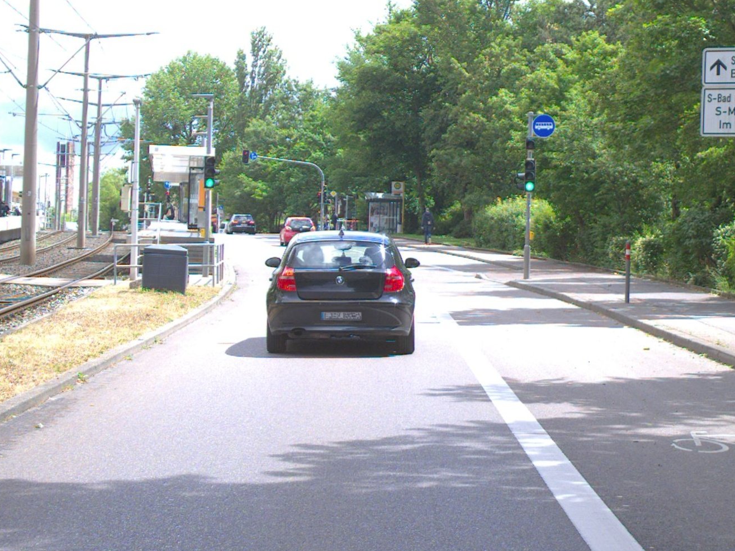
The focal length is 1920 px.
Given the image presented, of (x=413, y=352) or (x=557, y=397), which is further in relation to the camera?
(x=413, y=352)

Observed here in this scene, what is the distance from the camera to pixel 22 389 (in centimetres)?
1581

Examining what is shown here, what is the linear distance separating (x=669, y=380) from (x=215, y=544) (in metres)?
10.3

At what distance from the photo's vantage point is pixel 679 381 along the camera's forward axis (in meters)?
19.0

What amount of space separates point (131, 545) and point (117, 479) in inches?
91.8

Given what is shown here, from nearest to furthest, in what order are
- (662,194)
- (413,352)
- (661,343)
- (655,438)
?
(655,438) < (413,352) < (661,343) < (662,194)

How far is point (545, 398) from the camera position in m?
16.8

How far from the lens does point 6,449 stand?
12757 mm

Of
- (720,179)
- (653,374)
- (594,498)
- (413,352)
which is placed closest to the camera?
(594,498)

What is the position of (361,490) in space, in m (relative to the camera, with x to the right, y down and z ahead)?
(-0.03, 1.22, 10.94)

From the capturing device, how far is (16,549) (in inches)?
351

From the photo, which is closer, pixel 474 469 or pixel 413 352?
pixel 474 469

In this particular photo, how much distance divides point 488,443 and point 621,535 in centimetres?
399

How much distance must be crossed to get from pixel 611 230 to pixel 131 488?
47.0 m

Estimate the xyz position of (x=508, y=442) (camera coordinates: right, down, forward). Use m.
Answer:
(0.99, 1.17, 13.51)

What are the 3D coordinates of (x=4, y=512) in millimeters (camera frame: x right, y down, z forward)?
(-1893, 1226, 10012)

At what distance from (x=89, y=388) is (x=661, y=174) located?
1179 inches

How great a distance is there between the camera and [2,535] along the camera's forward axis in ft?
30.4

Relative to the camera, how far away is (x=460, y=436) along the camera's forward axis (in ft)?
45.2

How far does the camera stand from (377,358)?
2178 cm

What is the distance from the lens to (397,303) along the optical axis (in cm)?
2081

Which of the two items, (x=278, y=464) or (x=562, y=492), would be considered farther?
(x=278, y=464)

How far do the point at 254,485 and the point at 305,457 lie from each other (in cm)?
141
